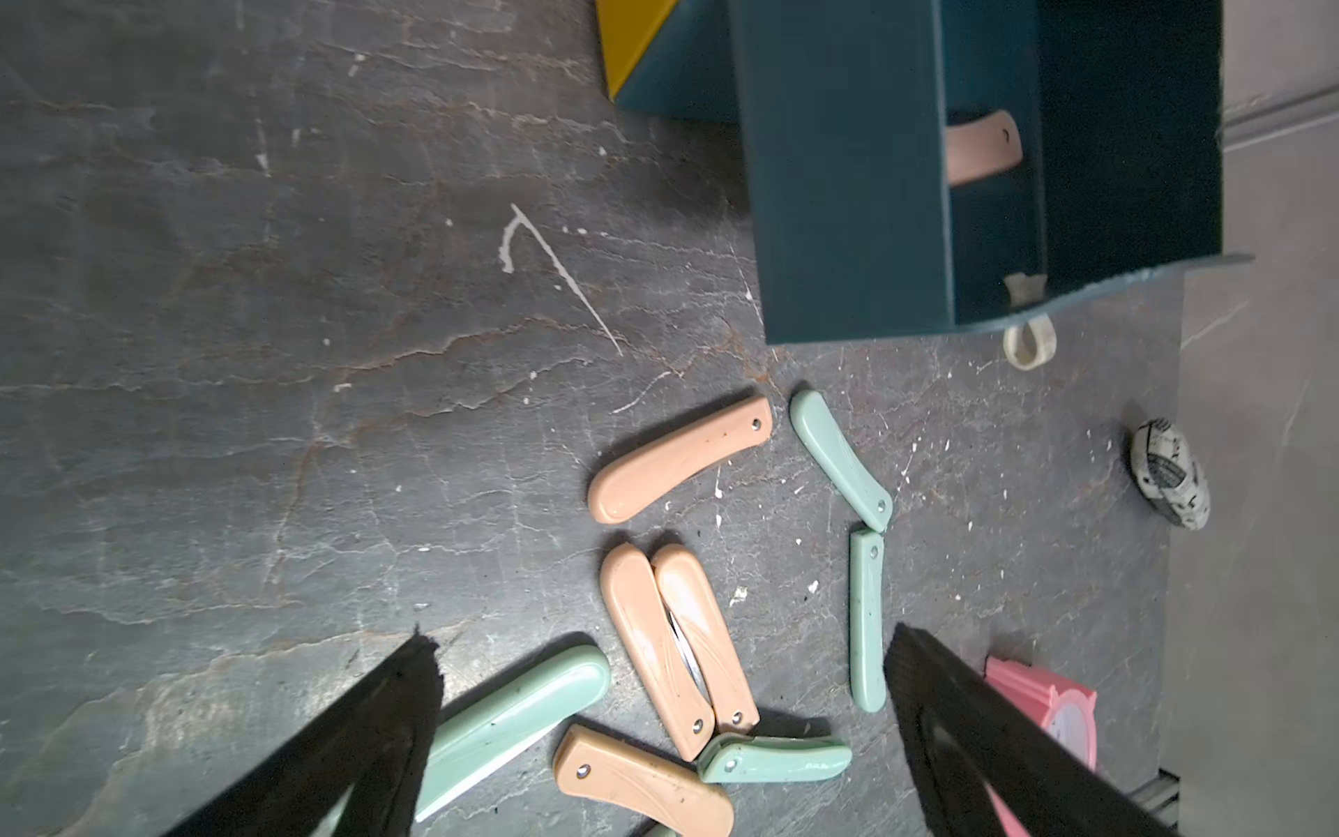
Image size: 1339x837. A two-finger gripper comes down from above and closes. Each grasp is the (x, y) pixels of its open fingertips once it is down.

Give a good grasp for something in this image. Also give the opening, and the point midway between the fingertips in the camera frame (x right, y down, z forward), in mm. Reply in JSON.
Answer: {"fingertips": [[667, 405], [695, 494]], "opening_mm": 42, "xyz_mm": [6, 21, 216]}

